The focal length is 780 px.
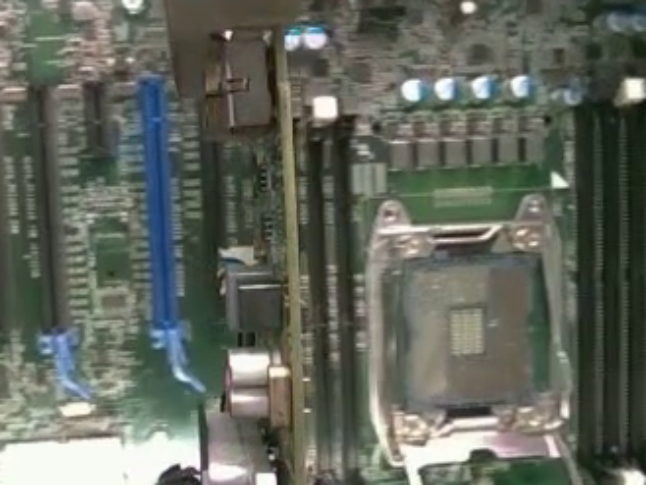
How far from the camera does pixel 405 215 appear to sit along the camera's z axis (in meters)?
0.30

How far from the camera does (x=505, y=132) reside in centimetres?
30.8

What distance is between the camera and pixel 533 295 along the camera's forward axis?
0.31 metres

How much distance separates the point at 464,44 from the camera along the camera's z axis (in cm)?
30.3

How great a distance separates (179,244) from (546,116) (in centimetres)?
14.8

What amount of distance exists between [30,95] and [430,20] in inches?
5.94

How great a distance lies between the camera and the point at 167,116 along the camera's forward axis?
28.0 centimetres

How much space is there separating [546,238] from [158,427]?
0.541 ft

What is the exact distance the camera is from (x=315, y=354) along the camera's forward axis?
0.30 meters

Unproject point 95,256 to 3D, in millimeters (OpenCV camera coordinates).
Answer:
(-85, 5, 279)

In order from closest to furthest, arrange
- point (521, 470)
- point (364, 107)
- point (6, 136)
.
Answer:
point (6, 136), point (364, 107), point (521, 470)

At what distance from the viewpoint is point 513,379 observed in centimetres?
31.2

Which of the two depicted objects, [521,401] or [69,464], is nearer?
[69,464]

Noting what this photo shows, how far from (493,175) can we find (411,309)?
6.0 centimetres

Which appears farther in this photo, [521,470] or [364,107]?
[521,470]

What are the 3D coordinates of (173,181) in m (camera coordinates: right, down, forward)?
(-0.055, -0.023, 0.282)

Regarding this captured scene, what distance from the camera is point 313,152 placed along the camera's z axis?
291 mm
